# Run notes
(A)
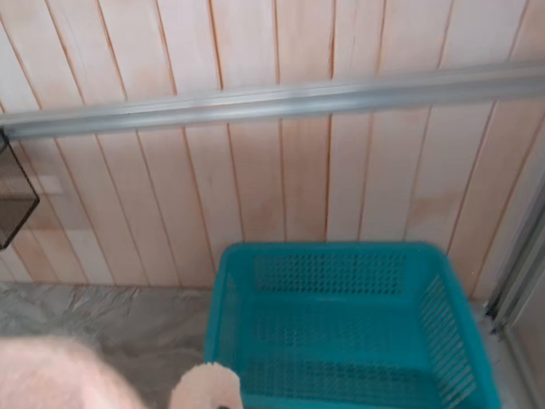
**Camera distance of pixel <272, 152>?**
0.563 metres

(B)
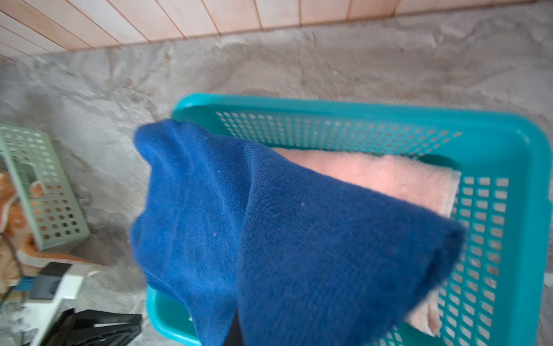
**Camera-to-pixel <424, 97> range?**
0.253 metres

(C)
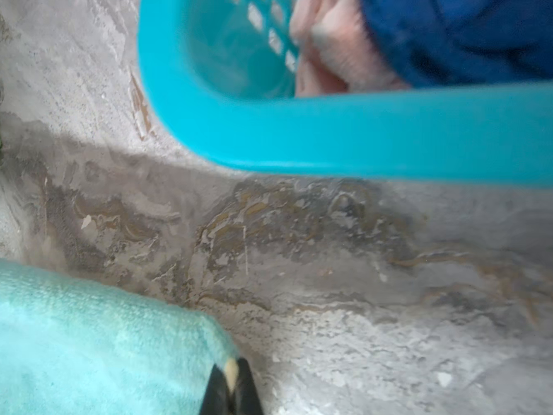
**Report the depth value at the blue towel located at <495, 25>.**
0.101 metres

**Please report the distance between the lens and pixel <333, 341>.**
0.148 metres

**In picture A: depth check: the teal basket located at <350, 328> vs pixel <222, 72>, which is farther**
the teal basket located at <350, 328>

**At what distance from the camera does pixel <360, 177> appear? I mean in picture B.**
0.247 metres

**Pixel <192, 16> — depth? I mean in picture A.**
0.451 metres

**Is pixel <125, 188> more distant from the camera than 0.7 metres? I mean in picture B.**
no

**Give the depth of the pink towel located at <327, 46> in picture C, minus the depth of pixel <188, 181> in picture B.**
-0.057 metres

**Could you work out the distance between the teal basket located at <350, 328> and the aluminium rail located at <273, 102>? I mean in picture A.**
0.383 metres

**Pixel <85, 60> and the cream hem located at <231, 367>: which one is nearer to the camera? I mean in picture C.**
the cream hem located at <231, 367>

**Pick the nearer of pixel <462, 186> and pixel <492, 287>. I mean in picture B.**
pixel <492, 287>

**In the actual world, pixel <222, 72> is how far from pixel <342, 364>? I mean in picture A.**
0.450 metres

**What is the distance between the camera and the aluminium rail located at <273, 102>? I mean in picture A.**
0.482 metres

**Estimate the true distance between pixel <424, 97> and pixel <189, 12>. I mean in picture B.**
0.359 metres

